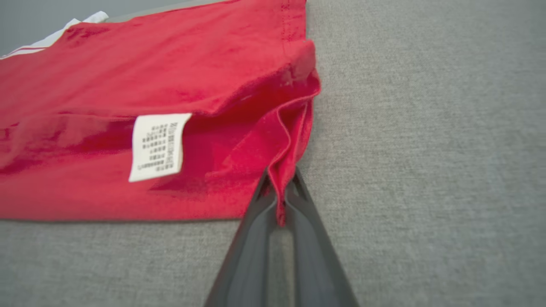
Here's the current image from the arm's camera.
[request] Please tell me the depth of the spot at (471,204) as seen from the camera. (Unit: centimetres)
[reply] Roughly 8.5 centimetres from the viewpoint.
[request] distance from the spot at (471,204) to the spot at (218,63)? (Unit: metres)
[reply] 0.163 metres or so.
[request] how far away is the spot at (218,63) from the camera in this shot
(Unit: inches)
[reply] Roughly 6.0 inches.
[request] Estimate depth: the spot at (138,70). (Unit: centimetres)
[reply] About 16.2 centimetres.
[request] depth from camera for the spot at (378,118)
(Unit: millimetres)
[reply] Estimated at 114 millimetres.
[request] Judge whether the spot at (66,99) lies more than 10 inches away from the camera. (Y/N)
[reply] N
